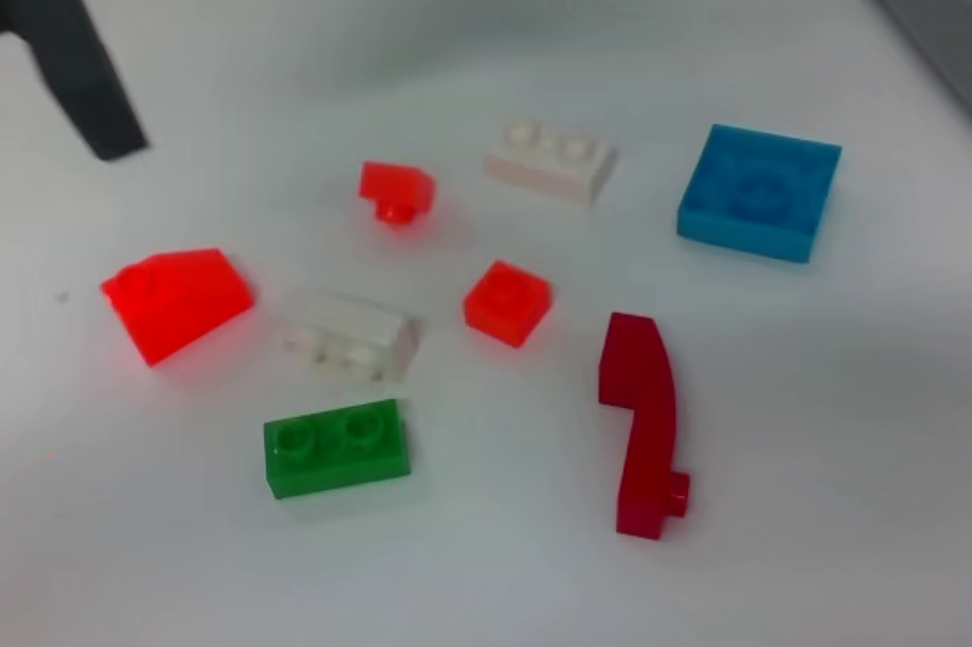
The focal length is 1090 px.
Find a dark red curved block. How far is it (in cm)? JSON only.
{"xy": [640, 417], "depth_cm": 23.1}
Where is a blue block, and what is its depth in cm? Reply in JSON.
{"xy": [757, 193], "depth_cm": 26.6}
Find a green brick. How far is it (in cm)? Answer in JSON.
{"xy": [338, 448], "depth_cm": 24.1}
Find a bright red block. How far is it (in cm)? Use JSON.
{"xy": [178, 304], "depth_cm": 26.7}
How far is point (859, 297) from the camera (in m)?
0.255
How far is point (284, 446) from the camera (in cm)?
24.3
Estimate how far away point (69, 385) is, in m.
0.274
